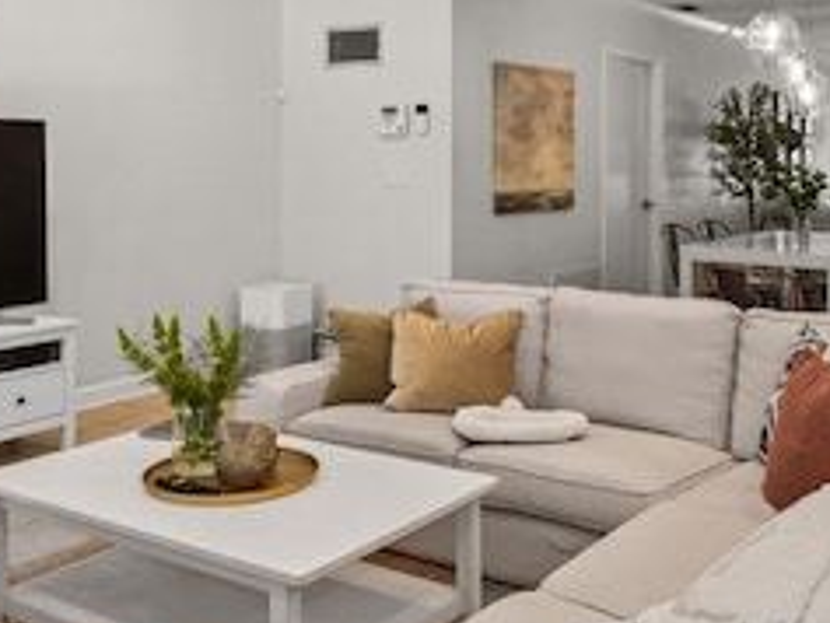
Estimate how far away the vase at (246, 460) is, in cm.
275.4
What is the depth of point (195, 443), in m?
2.771
